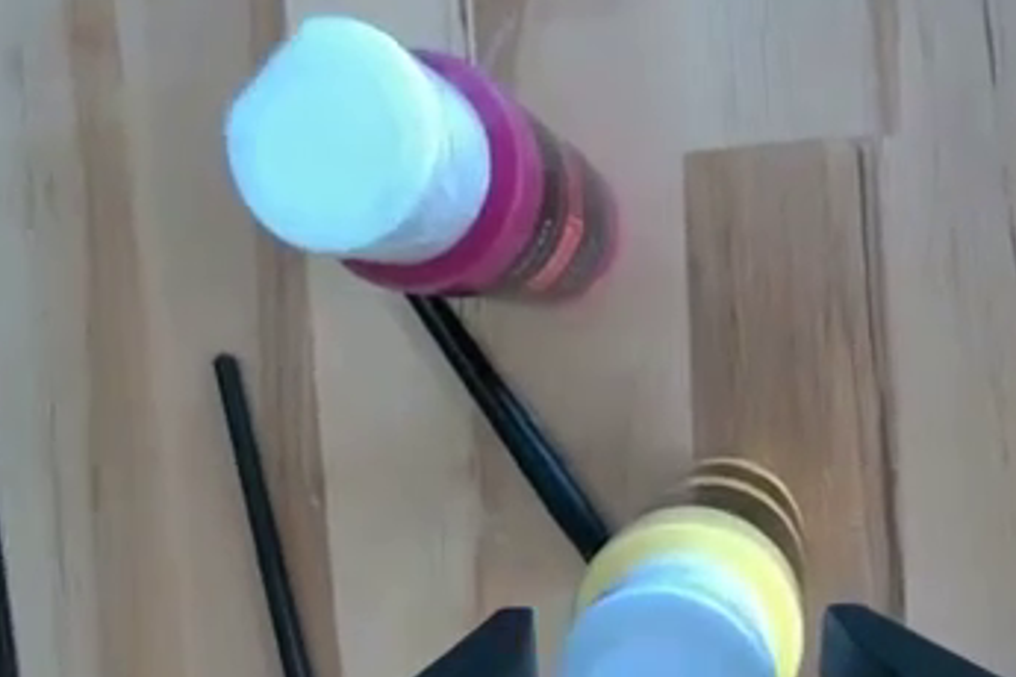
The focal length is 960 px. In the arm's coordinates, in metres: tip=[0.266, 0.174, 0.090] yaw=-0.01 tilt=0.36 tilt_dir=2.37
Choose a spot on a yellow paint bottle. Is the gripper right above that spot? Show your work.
Yellow paint bottle: pixel (681, 657)
Where the gripper would land: (698, 636)
Gap right in the picture ≈ -0.002 m
Gap up in the picture ≈ -0.003 m
Picture right, in the arm's axes = (cos(yaw), sin(yaw)) = (cos(-0.01), sin(-0.01)) = (1.000, -0.010)
Picture up, in the arm's axes = (-sin(yaw), cos(yaw)) = (0.010, 1.000)
Move = gap right × picture right + gap up × picture up = -0.002 × (1.000, -0.010) + (-0.003) × (0.010, 1.000) = (-0.002, -0.003) m
New position = tip + move = (0.266, 0.174) + (-0.002, -0.003) = (0.264, 0.171) m
Length of the move = √((-0.002)² + (-0.003)²) = 0.004 m
Lined up (within 0.02 m)? 0.004 < 0.02, so yes
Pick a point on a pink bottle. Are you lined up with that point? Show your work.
Pink bottle: pixel (404, 178)
Where the gripper would land: (698, 636)
Gap right in the picture ≈ -0.035 m
Gap up in the picture ≈ 0.053 m
Picture right, in the arm's axes = (cos(yaw), sin(yaw)) = (cos(-0.01), sin(-0.01)) = (1.000, -0.010)
Picture up, in the arm's axes = (-sin(yaw), cos(yaw)) = (0.010, 1.000)
Move = gap right × picture right + gap up × picture up = -0.035 × (1.000, -0.010) + 0.053 × (0.010, 1.000) = (-0.034, 0.053) m
New position = tip + move = (0.266, 0.174) + (-0.034, 0.053) = (0.232, 0.227) m
Length of the move = √((-0.034)² + 0.053²) = 0.063 m
Lined up (within 0.02 m)? 0.063 ≥ 0.02, so no
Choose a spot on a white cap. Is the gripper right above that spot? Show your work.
White cap: pixel (354, 128)
Where the gripper would land: (698, 636)
Gap right in the picture ≈ -0.041 m
Gap up in the picture ≈ 0.059 m
Picture right, in the arm's axes = (cos(yaw), sin(yaw)) = (cos(-0.01), sin(-0.01)) = (1.000, -0.010)
Picture up, in the arm's axes = (-sin(yaw), cos(yaw)) = (0.010, 1.000)
Move = gap right × picture right + gap up × picture up = -0.041 × (1.000, -0.010) + 0.059 × (0.010, 1.000) = (-0.040, 0.059) m
New position = tip + move = (0.266, 0.174) + (-0.040, 0.059) = (0.226, 0.233) m
Length of the move = √((-0.040)² + 0.059²) = 0.071 m
Lined up (within 0.02 m)? 0.071 ≥ 0.02, so no
